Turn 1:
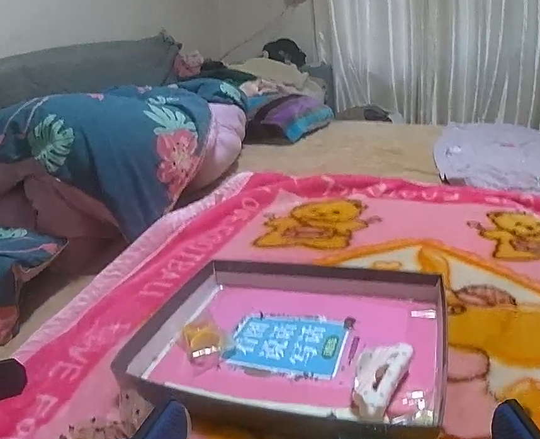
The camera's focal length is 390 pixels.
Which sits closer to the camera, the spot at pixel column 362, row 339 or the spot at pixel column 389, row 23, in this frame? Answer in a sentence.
Of the spot at pixel column 389, row 23 and the spot at pixel column 362, row 339, the one nearer the lens is the spot at pixel column 362, row 339.

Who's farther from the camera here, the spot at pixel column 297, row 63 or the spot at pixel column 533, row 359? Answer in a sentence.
In this photo, of the spot at pixel column 297, row 63 and the spot at pixel column 533, row 359, the more distant one is the spot at pixel column 297, row 63.

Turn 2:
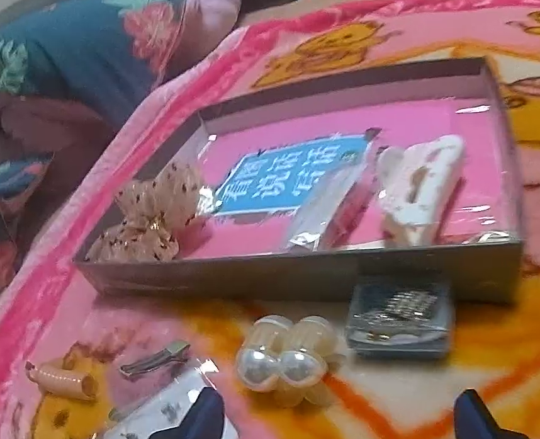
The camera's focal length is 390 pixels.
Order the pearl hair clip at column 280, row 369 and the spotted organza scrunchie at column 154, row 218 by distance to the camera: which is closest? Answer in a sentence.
Of the spotted organza scrunchie at column 154, row 218 and the pearl hair clip at column 280, row 369, the one nearer the lens is the pearl hair clip.

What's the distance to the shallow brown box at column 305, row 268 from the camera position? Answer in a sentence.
From the viewpoint of this photo, the shallow brown box at column 305, row 268 is 17.9 cm away.

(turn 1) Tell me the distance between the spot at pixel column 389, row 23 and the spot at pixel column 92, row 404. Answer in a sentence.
The Euclidean distance from the spot at pixel column 389, row 23 to the spot at pixel column 92, row 404 measures 284.3 cm.

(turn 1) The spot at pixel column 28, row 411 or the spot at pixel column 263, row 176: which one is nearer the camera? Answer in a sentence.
Of the two, the spot at pixel column 28, row 411 and the spot at pixel column 263, row 176, the one nearest the camera is the spot at pixel column 28, row 411.

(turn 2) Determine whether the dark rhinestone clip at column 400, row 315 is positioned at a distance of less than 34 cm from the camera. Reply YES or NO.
YES

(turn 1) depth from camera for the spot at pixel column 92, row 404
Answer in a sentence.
The spot at pixel column 92, row 404 sits 34.0 cm from the camera.

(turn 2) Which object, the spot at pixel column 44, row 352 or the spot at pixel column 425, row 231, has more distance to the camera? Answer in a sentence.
Comparing the spot at pixel column 44, row 352 with the spot at pixel column 425, row 231, the object at greater depth is the spot at pixel column 44, row 352.

